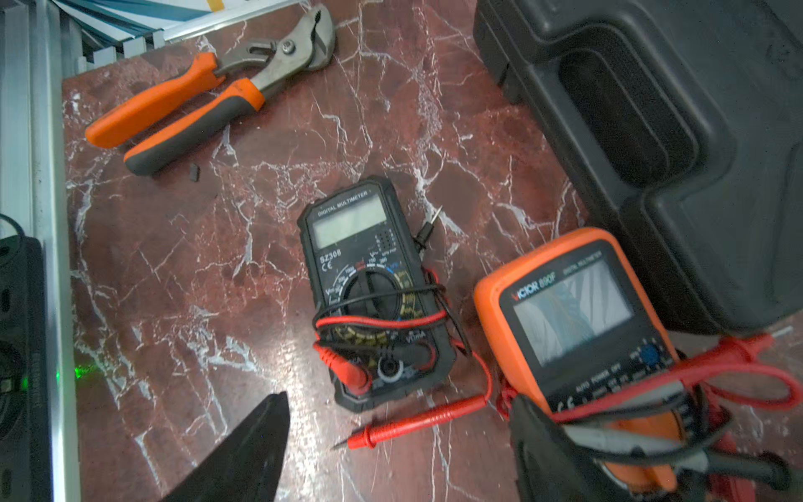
1. Gust hitting the orange multimeter at x=564, y=312 on its outward-facing side: would it move left or right in the photo?
left
2. To shift a digital zoom from framing the orange multimeter at x=564, y=312 to framing the black multimeter at x=373, y=295, which horizontal direction must the view pan in the image, left or right?
left
